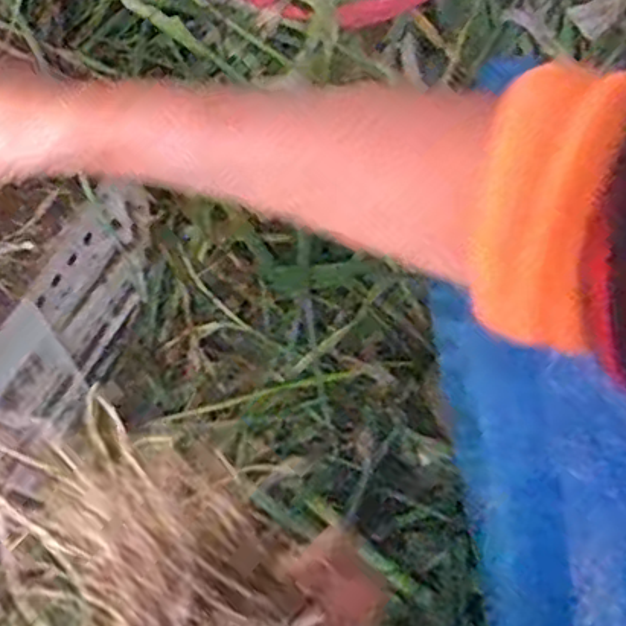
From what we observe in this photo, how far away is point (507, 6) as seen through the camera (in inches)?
27.90

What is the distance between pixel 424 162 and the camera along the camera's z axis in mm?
313

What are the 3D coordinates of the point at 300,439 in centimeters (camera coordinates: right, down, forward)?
(-1.4, 10.2, 75.5)

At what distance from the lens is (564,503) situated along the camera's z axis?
454 mm

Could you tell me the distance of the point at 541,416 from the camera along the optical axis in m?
0.466

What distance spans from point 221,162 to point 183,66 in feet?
1.198

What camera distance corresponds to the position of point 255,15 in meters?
0.643

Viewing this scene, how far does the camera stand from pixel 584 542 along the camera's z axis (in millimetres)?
439

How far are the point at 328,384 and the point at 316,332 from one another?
44 millimetres

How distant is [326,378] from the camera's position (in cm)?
76.0

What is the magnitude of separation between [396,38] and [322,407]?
31.4 cm

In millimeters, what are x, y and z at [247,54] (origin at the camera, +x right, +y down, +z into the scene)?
(-51, -205, 655)

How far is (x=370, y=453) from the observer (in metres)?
0.758

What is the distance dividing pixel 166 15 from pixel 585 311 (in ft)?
1.478

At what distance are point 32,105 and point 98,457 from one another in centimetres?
44.0

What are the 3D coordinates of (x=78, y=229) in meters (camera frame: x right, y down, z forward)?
(-0.161, -0.057, 0.572)

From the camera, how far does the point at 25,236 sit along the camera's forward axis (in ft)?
1.581
